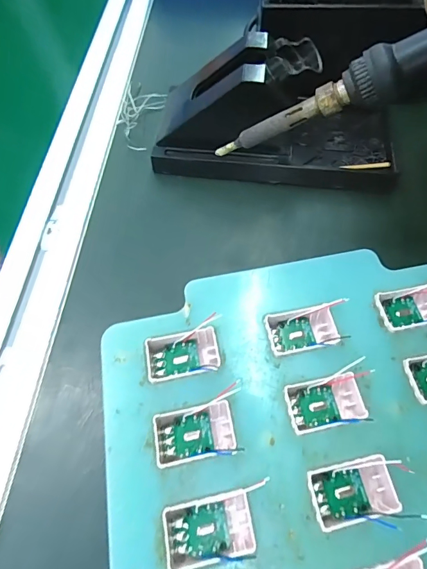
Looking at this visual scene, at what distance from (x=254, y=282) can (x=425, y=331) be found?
0.08 metres

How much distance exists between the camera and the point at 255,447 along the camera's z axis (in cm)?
16.8

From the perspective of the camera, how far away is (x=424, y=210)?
0.24 metres

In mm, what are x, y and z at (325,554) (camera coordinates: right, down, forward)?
(40, 93, 153)

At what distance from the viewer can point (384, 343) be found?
184 mm

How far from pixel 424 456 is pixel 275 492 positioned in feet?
0.20

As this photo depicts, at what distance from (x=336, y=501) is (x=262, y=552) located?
3.5 centimetres

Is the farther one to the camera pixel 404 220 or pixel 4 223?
pixel 4 223

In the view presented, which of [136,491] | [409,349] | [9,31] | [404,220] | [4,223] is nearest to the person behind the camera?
[136,491]

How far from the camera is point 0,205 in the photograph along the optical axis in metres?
1.20

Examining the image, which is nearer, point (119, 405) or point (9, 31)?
point (119, 405)

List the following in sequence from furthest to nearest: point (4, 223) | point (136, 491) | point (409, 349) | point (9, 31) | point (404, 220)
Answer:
point (4, 223), point (9, 31), point (404, 220), point (409, 349), point (136, 491)

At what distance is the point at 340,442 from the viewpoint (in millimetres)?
168

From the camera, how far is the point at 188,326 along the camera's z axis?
19.0 centimetres

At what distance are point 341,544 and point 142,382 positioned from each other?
0.311ft

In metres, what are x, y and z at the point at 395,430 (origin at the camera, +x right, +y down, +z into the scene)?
(0.075, 0.058, 0.169)

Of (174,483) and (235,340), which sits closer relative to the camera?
(174,483)

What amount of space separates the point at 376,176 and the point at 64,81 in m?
0.98

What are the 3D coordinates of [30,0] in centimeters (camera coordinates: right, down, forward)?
(-37.7, -58.9, 78.4)

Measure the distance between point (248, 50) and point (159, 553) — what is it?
0.24 metres

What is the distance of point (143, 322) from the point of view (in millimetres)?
191

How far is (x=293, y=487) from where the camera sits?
0.533 feet

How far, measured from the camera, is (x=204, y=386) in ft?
0.58
